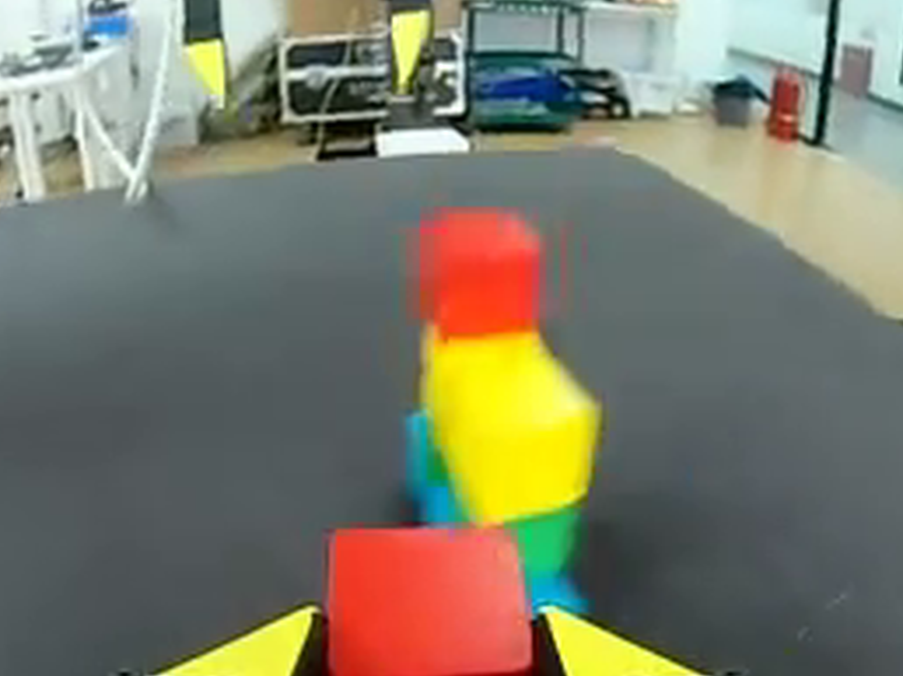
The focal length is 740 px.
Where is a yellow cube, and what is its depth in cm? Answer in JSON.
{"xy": [509, 411], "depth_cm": 19.5}
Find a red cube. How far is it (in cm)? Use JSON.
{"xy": [428, 639], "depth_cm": 9.8}
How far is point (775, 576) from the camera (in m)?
0.253
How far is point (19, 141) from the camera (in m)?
2.434
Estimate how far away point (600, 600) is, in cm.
24.7
